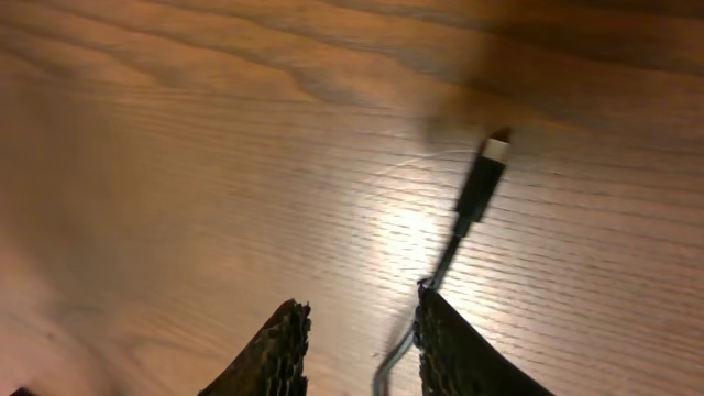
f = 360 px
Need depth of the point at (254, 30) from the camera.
146 mm
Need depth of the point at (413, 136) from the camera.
136 mm
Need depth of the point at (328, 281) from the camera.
179 mm
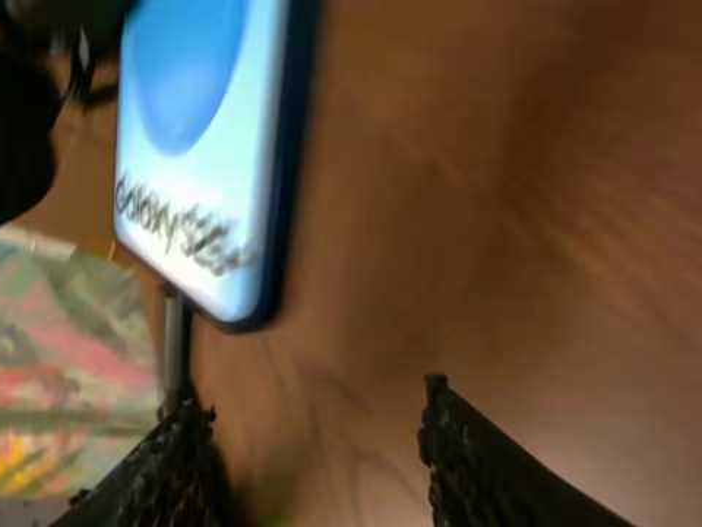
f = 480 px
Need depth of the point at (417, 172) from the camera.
430 mm
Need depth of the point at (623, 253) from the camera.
300 mm
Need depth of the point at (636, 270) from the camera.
293 mm
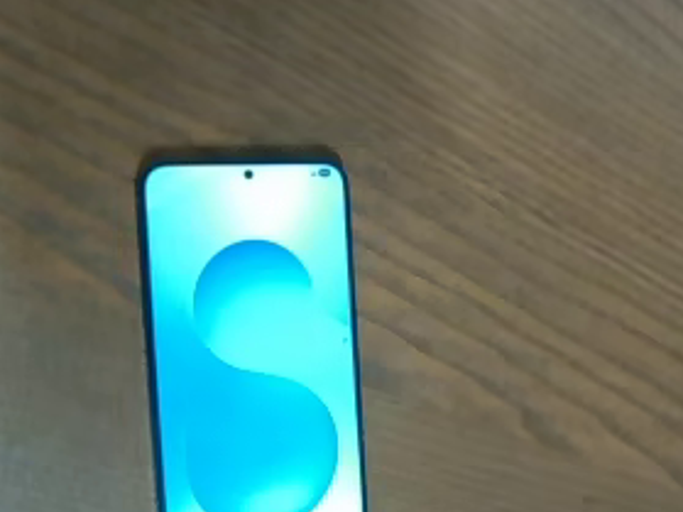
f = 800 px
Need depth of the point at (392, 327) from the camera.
307 mm
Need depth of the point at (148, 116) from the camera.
270 mm
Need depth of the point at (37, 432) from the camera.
253 mm
